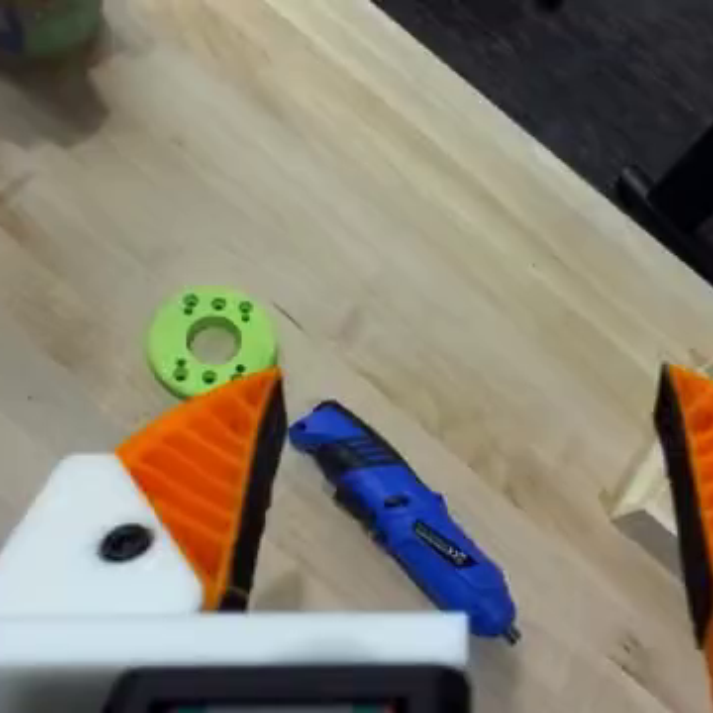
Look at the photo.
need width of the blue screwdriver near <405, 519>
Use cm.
Approx. 5.4 cm.

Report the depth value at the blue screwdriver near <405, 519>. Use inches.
Approx. 19.5 in.

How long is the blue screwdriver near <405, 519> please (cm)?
Approx. 21.8 cm.

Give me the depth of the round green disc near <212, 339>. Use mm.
Approx. 539 mm.

